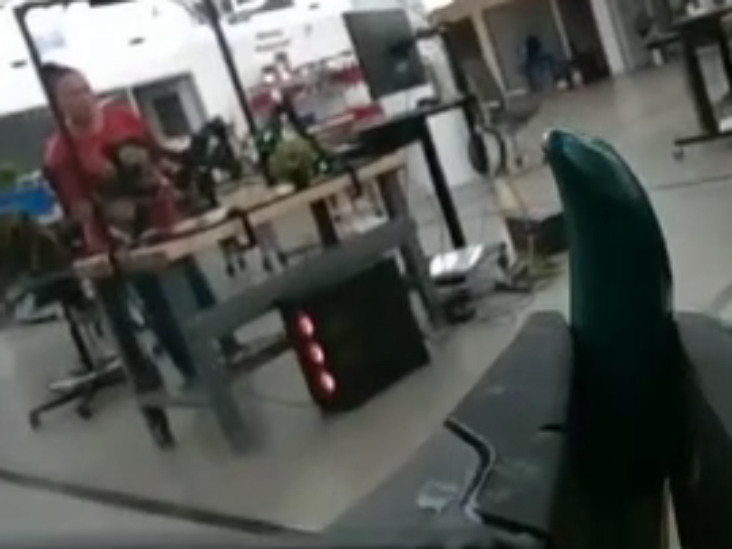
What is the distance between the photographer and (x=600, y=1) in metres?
5.457

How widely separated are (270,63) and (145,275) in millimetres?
1829

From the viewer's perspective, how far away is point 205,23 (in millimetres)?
4978

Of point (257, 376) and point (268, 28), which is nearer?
point (257, 376)

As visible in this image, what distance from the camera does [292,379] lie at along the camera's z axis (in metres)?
4.489

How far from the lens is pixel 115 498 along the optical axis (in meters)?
3.776

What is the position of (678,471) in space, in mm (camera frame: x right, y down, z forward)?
(32, 20, 87)

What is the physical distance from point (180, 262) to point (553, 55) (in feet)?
9.391

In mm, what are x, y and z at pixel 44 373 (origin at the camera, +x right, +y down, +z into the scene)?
(-1724, 536, 5364)

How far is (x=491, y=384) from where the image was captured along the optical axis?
0.084 m

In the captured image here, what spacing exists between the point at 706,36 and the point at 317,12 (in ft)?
8.009

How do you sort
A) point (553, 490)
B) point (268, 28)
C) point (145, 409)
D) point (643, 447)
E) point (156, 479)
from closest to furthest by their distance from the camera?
point (553, 490)
point (643, 447)
point (156, 479)
point (145, 409)
point (268, 28)

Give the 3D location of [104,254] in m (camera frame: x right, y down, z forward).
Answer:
(-1.068, -0.094, 4.008)

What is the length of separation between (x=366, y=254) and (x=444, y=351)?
0.582 metres

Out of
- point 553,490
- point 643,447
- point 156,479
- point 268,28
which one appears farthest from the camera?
point 268,28

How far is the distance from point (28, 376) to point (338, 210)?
2.065 m

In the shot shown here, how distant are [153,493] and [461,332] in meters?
1.512

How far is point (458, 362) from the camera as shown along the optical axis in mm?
3879

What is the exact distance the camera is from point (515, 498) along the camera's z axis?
63 millimetres

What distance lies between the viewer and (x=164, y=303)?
12.908 ft

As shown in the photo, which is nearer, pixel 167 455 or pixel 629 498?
pixel 629 498

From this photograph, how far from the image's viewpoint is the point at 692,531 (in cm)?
8.3

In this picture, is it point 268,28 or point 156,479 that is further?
point 268,28
